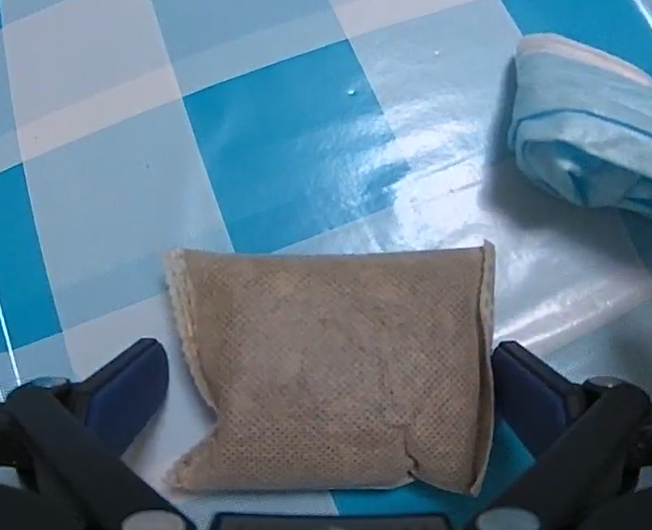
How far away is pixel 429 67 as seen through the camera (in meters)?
0.175

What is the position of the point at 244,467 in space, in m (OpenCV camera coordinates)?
(-0.019, 0.048, 0.135)

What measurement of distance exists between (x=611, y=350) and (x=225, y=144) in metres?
0.126

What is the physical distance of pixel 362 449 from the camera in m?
0.136

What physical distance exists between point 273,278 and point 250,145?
0.045m

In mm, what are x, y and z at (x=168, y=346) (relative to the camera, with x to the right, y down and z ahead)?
(-42, 22, 158)

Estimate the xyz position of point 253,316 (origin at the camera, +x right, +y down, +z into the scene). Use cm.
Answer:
(-1.7, 1.2, 14.3)

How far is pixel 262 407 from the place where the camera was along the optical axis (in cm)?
13.7

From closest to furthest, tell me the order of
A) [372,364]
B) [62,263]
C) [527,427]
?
[527,427]
[372,364]
[62,263]

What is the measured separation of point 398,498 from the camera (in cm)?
15.0

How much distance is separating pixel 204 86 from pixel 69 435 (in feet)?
0.407

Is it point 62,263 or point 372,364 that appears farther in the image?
point 62,263

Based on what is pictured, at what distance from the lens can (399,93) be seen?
0.569 ft

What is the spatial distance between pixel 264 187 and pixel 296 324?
0.045 m

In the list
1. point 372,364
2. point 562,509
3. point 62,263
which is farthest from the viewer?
point 62,263

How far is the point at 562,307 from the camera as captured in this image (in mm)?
161

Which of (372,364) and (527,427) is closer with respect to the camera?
(527,427)

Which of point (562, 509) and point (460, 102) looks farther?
point (460, 102)

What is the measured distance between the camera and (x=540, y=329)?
0.159 metres

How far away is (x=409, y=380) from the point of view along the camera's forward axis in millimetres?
141

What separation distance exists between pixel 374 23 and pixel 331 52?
17mm

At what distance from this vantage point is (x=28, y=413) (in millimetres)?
83

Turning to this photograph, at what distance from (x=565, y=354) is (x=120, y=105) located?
5.89 inches
